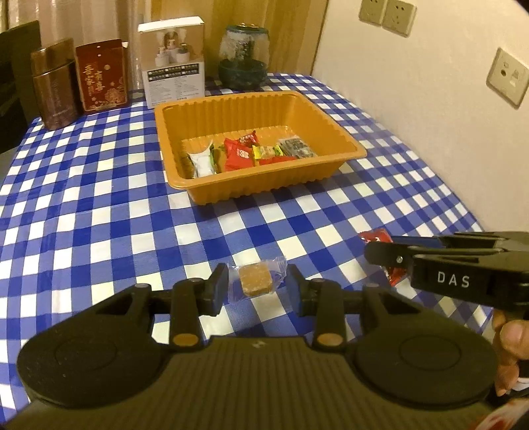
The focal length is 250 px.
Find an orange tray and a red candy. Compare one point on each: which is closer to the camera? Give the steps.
Orange tray: at (186, 124), depth ≈ 38.7 cm
Red candy: at (237, 154), depth ≈ 34.0 cm
Depths: 34.0 < 38.7
Answer: red candy
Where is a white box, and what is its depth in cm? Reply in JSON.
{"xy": [171, 45], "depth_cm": 38.7}
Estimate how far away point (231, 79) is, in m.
0.54
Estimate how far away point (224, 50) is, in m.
0.49
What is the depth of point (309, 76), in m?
0.72
